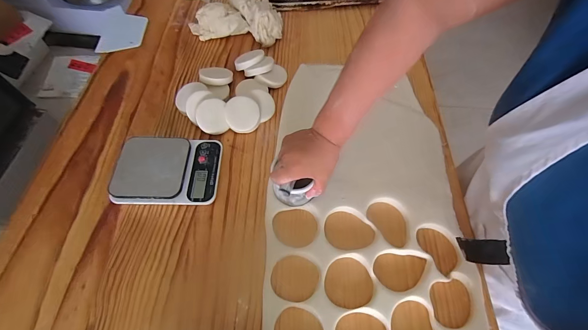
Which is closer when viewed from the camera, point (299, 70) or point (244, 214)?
point (244, 214)

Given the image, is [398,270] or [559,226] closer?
[559,226]

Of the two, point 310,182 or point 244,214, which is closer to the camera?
point 310,182

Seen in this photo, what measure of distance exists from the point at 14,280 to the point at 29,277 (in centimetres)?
1.8

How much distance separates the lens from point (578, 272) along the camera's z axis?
0.19 m

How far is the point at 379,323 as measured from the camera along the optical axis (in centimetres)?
40.9

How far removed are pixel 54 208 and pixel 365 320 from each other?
0.53m

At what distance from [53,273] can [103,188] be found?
0.15 meters

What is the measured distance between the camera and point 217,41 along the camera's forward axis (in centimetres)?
68.5

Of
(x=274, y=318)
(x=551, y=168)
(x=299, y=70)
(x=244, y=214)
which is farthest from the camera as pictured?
(x=299, y=70)

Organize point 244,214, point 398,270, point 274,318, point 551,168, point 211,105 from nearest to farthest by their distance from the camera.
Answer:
point 551,168, point 274,318, point 398,270, point 244,214, point 211,105

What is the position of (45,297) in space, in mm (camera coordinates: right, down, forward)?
(-361, 193, 417)

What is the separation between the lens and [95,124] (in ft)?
1.83

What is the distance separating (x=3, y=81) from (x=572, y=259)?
1.43m

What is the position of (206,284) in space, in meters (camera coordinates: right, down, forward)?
(-0.134, 0.183, 0.440)

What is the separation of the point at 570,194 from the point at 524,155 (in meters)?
0.04

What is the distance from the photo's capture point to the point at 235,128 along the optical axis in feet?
1.86

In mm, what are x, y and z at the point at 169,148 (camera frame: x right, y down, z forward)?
(-222, -29, 513)

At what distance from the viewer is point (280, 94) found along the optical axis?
0.63 meters

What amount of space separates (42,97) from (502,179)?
5.276 ft

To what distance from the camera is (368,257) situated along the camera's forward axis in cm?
44.1

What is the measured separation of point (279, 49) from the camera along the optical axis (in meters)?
0.69

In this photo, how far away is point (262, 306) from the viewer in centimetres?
41.5
